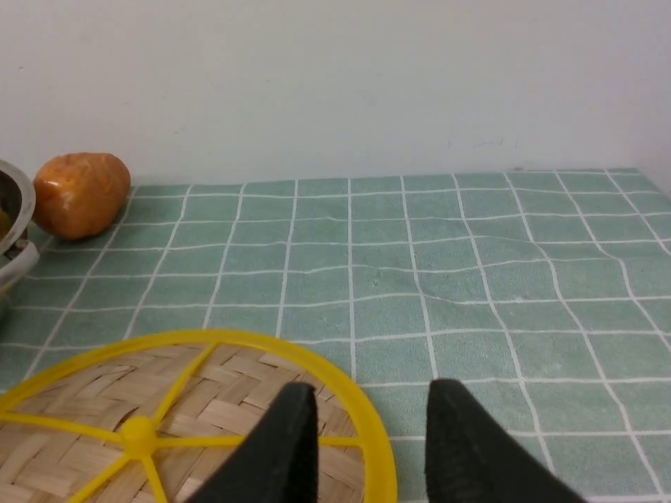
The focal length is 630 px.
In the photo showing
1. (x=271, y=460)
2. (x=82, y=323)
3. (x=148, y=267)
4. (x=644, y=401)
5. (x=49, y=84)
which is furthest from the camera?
(x=49, y=84)

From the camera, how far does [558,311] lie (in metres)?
0.401

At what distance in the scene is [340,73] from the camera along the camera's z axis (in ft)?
1.733

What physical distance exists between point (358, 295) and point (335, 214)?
0.382ft

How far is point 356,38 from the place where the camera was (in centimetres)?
51.2

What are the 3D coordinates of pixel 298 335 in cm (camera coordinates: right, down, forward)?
(-2.3, 5.3, 39.5)

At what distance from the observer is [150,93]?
0.541 meters

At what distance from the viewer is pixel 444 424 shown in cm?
9.9

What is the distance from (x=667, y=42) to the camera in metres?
0.510

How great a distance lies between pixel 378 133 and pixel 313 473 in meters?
0.476

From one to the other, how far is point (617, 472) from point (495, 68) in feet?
1.124

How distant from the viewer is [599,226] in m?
0.489

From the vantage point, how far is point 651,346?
1.213 feet

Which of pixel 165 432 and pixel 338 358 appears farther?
pixel 338 358

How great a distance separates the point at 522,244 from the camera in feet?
1.540

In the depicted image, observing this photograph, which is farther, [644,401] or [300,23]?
[300,23]

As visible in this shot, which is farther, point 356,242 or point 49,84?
point 49,84

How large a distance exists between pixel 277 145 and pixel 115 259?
17.3 cm

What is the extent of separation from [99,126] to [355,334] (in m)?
0.317

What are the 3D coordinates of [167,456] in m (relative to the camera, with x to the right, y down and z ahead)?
(-0.074, 0.091, 0.281)

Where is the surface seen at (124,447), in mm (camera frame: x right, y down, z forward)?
(-94, 88, 285)

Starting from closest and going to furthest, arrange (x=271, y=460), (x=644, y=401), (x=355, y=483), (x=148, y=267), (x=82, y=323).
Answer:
(x=271, y=460) → (x=355, y=483) → (x=644, y=401) → (x=82, y=323) → (x=148, y=267)

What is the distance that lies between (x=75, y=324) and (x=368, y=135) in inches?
11.27
